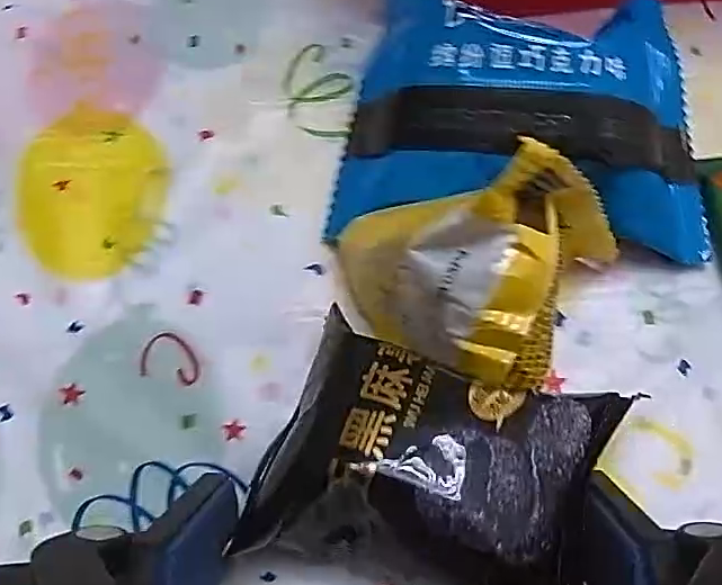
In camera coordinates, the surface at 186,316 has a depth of 19 centimeters.
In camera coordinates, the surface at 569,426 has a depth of 14 centimeters.
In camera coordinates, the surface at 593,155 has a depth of 18 centimeters.
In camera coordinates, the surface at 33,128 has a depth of 22 centimeters.
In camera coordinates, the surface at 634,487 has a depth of 17 centimeters.
